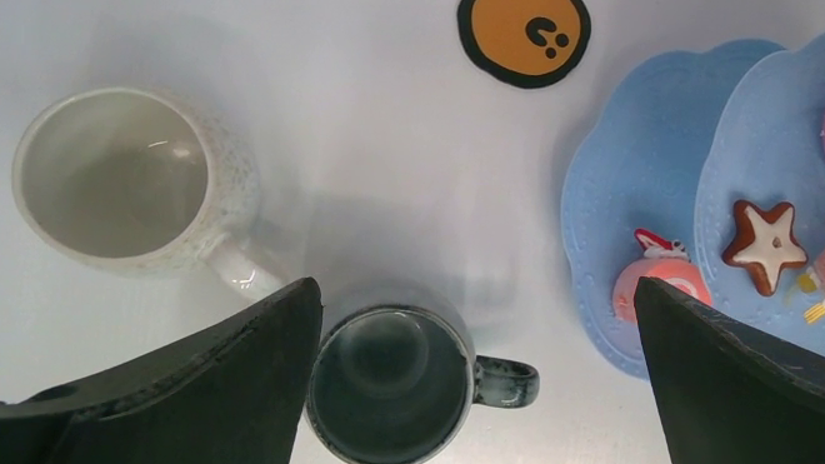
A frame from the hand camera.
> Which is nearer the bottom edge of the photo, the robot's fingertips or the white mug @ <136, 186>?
the robot's fingertips
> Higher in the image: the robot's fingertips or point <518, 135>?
point <518, 135>
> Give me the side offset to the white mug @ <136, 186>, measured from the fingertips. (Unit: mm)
191 mm left
